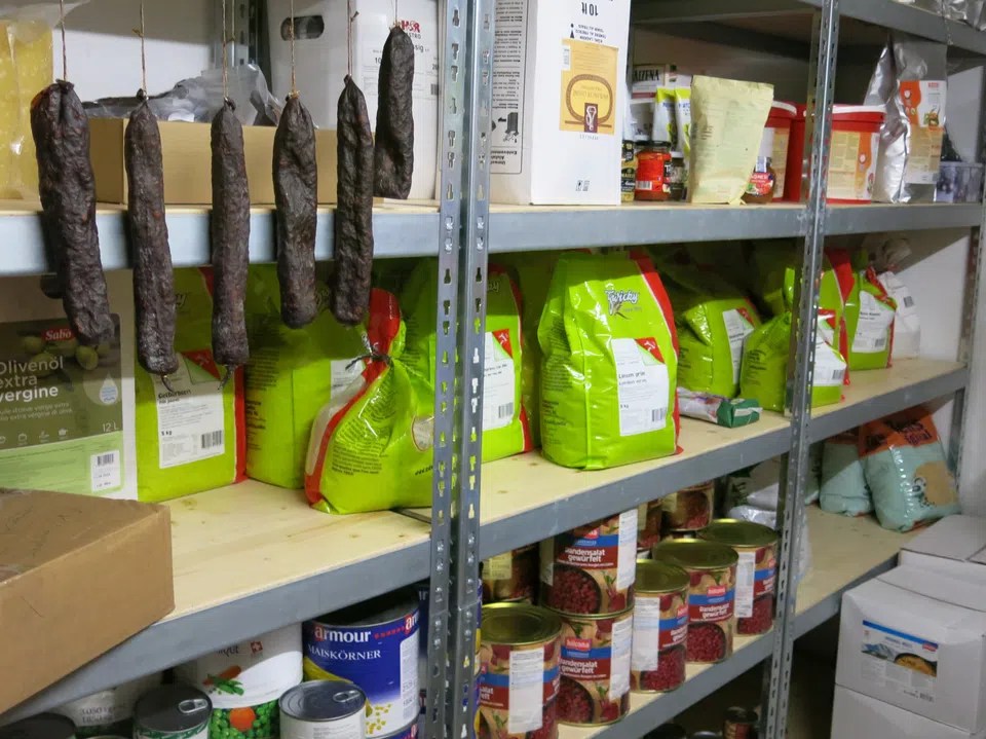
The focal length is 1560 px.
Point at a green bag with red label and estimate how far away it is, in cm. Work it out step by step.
Position in the image: (607, 364)
Opposite edges: (607, 255), (607, 467)
Span in the image = 467 - 255 = 212 px
True span ≈ 31.4 cm
Distance from the camera = focal length × true span / span in the image = 1560 × 31.4 / 212 = 231.1 cm
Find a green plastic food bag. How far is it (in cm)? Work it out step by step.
Position in the image: (189, 408)
Opposite edges: (185, 494), (201, 268)
Span in the image = √((201 - 185)² + (494 - 268)²) = 227 px
True span ≈ 29.6 cm
Distance from the camera = focal length × true span / span in the image = 1560 × 29.6 / 227 = 203.4 cm
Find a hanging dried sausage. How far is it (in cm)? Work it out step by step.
Position in the image: (150, 244)
Opposite edges: (142, 91), (158, 373)
Span in the image = √((158 - 142)² + (373 - 91)²) = 282 px
True span ≈ 28.4 cm
Distance from the camera = focal length × true span / span in the image = 1560 × 28.4 / 282 = 157.1 cm
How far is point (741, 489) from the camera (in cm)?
300.5
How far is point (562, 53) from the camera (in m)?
2.083
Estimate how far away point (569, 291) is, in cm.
229.4
